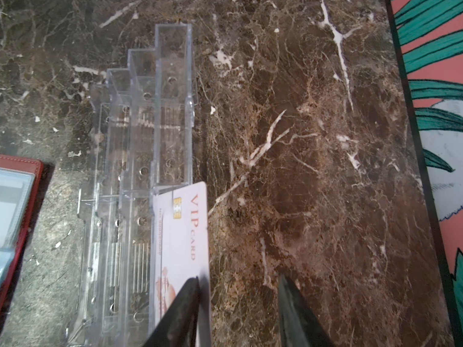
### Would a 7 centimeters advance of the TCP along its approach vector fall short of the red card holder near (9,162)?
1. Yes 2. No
1.

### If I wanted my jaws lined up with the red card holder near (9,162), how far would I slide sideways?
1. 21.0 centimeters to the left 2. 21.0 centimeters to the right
1.

